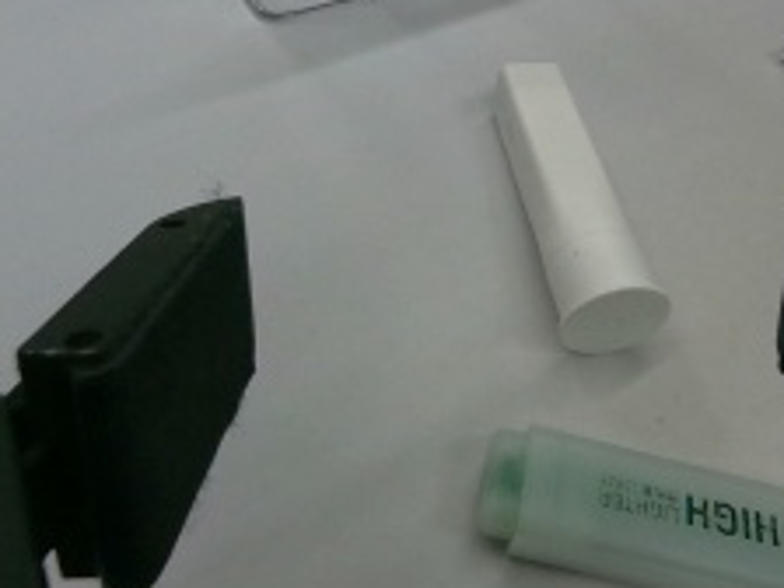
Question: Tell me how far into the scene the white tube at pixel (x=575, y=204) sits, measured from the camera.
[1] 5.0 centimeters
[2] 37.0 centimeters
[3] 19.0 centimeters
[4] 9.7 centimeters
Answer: 3

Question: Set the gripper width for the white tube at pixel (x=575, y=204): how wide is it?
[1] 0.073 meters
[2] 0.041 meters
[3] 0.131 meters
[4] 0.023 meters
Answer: 4

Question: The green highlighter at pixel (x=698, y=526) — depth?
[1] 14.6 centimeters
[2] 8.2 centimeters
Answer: 1

